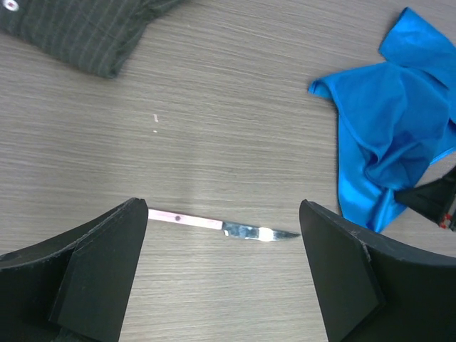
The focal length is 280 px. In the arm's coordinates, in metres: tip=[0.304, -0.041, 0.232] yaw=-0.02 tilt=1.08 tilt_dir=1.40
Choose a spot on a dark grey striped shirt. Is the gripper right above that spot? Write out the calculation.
Dark grey striped shirt: at (92, 35)
Where the gripper would land: (175, 216)
Gap right in the picture: about -0.106 m
Gap up in the picture: about 0.201 m
Picture right, in the arm's axes = (cos(yaw), sin(yaw)) = (cos(-0.02), sin(-0.02)) = (1.000, -0.020)
Picture up, in the arm's axes = (-sin(yaw), cos(yaw)) = (0.020, 1.000)
Move = gap right * picture right + gap up * picture up = -0.106 * (1.000, -0.020) + 0.201 * (0.020, 1.000) = (-0.102, 0.203) m
New position = tip + move = (0.304, -0.041) + (-0.102, 0.203) = (0.202, 0.162) m
Length of the move = sqrt((-0.102)^2 + 0.203^2) = 0.227 m
Lined up (within 0.02 m)? 0.227 >= 0.02, so no
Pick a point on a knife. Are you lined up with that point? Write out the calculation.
Knife: at (233, 229)
Where the gripper would land: (175, 216)
Gap right in the picture: about 0.077 m
Gap up in the picture: about -0.016 m
Picture right, in the arm's axes = (cos(yaw), sin(yaw)) = (cos(-0.02), sin(-0.02)) = (1.000, -0.020)
Picture up, in the arm's axes = (-sin(yaw), cos(yaw)) = (0.020, 1.000)
Move = gap right * picture right + gap up * picture up = 0.077 * (1.000, -0.020) + (-0.016) * (0.020, 1.000) = (0.077, -0.018) m
New position = tip + move = (0.304, -0.041) + (0.077, -0.018) = (0.381, -0.059) m
Length of the move = sqrt(0.077^2 + (-0.018)^2) = 0.079 m
Lined up (within 0.02 m)? 0.079 >= 0.02, so no
